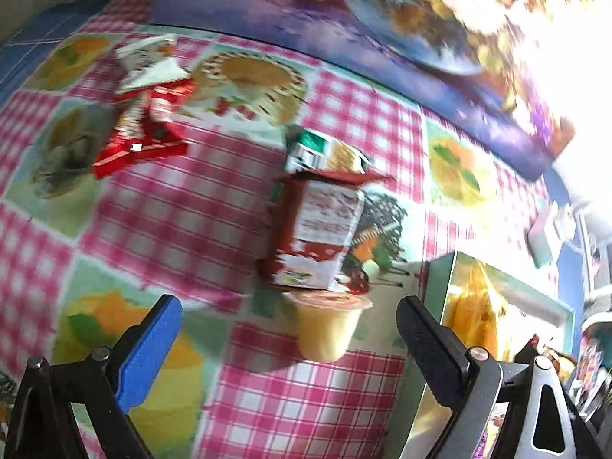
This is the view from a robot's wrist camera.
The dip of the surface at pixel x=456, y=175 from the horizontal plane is 0°.
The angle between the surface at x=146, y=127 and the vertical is 42°.
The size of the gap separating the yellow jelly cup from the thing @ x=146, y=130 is 105 millimetres.
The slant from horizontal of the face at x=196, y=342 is 1°.
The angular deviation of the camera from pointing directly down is 24°.
